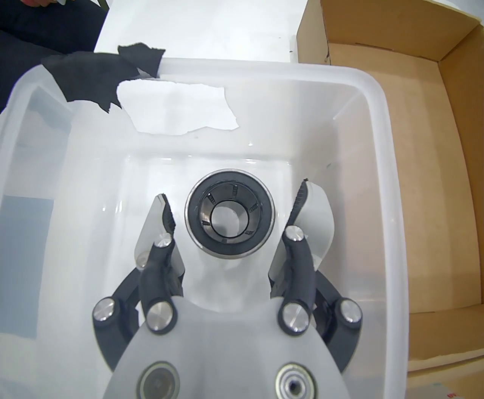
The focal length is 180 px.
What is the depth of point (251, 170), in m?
0.18
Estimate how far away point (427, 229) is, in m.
0.17
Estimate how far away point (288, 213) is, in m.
0.17
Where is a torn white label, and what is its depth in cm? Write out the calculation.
Position in the image: (159, 107)
Endpoints: (121, 104), (232, 112)
Size in pixels = √((232 - 121)² + (112 - 104)²) = 111 px
True size ≈ 7.1 cm
Depth = focal length × true size / size in pixels = 180 × 7.1 / 111 = 11.5 cm
